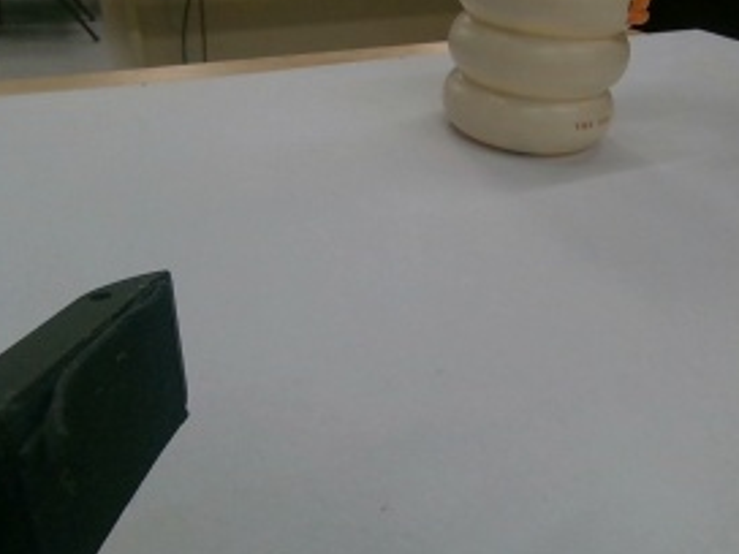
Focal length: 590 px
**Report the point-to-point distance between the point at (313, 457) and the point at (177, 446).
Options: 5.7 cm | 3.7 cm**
3.7 cm

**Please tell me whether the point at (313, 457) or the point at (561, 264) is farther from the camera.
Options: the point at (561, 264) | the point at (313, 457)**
the point at (561, 264)

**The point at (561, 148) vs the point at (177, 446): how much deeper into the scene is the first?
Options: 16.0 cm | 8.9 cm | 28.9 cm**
16.0 cm

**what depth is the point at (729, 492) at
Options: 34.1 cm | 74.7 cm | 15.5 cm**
15.5 cm

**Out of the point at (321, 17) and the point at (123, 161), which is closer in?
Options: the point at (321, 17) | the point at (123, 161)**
the point at (123, 161)

